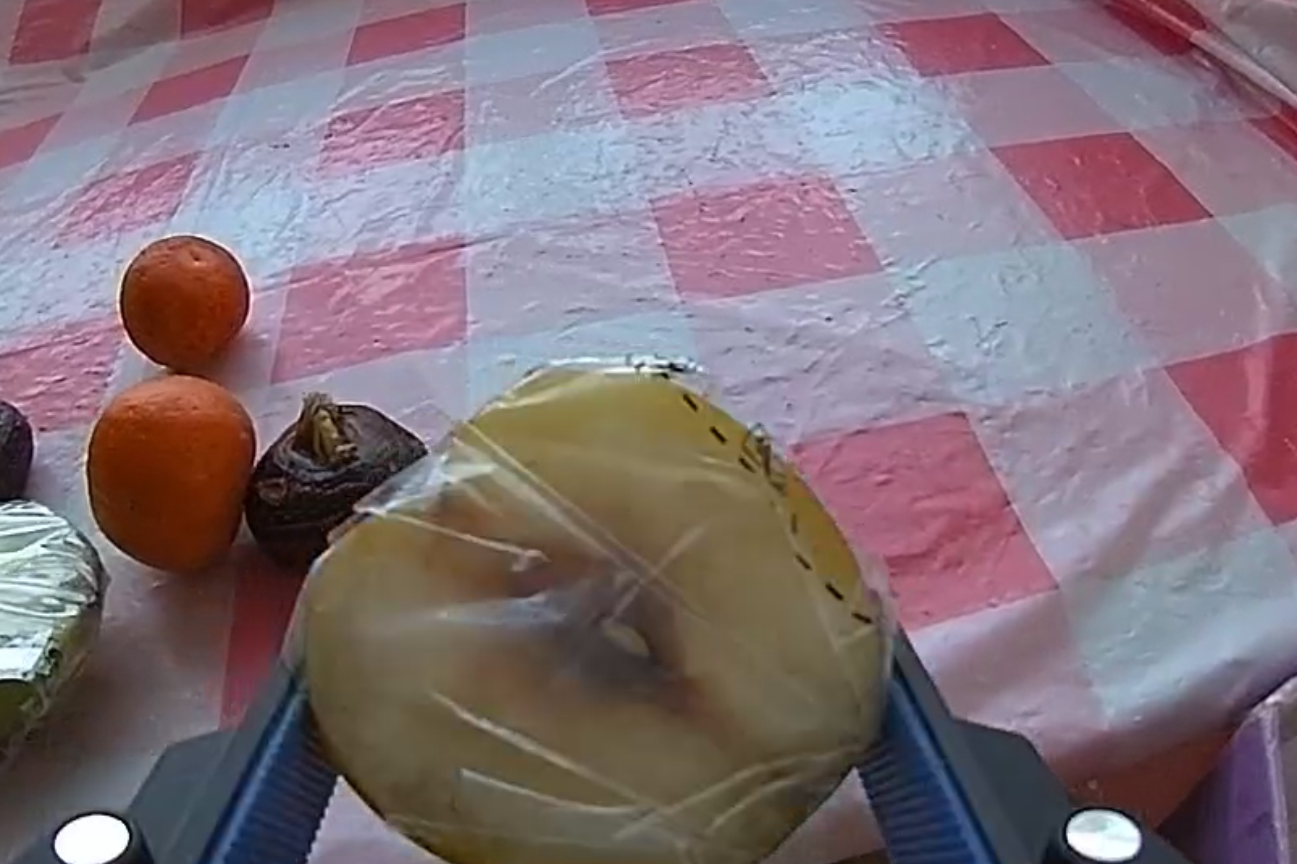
### Sweeping sideways from the photo's centre, which direction gets you to the small orange fruit at (x=170, y=452) before you hit the edge, right or left?
(a) left
(b) right
a

### Imagine a barrier running down the right edge of the frame. Which would be nearer to it sideways, the yellow cut fruit at (x=591, y=658) or the small orange fruit at (x=170, y=452)?
(a) the yellow cut fruit
(b) the small orange fruit
a

### If the gripper always grabs whichever remaining object is closest to the camera, would it grab the yellow cut fruit at (x=591, y=658) earlier than the small orange fruit at (x=170, y=452)?
(a) yes
(b) no
a

### Suppose the yellow cut fruit at (x=591, y=658) and the small orange fruit at (x=170, y=452) traded spots. Would the yellow cut fruit at (x=591, y=658) then be nearer the camera than the small orange fruit at (x=170, y=452)?
(a) yes
(b) no
b

### Tearing strips off a print of this image starting at its top, which of the yellow cut fruit at (x=591, y=658) or the small orange fruit at (x=170, y=452) is torn away first?
(a) the yellow cut fruit
(b) the small orange fruit
b

